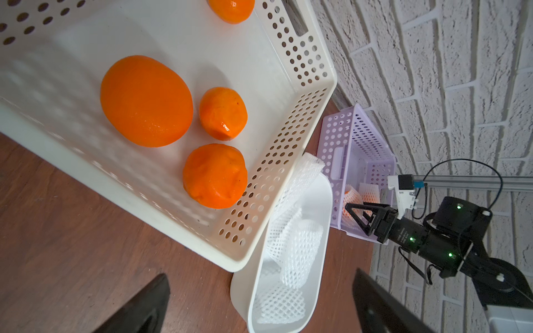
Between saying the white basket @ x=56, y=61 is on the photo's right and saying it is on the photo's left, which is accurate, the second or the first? the second
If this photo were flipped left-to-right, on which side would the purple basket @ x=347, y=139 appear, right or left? left
